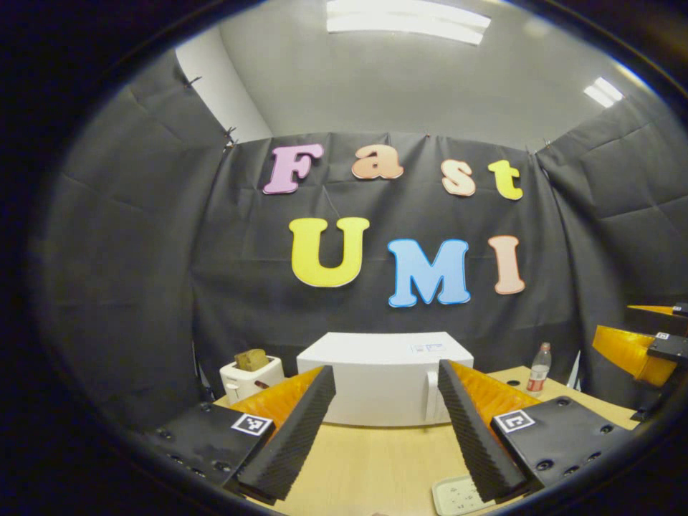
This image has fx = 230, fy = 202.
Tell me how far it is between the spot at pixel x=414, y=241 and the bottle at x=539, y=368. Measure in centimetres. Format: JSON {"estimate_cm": 74.3}
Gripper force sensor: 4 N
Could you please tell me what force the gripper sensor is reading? 4 N
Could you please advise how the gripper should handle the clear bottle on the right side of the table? Grip gently and keep upright
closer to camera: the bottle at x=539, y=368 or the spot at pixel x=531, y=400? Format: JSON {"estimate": "spot at pixel x=531, y=400"}
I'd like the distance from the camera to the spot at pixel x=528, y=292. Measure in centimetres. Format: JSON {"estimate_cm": 79.9}
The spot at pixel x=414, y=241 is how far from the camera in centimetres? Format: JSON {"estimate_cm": 92.7}
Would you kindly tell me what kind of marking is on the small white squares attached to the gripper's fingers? Black-and-white square marker patterns
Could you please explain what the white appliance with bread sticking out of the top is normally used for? It is normally used for toasting slices of bread.
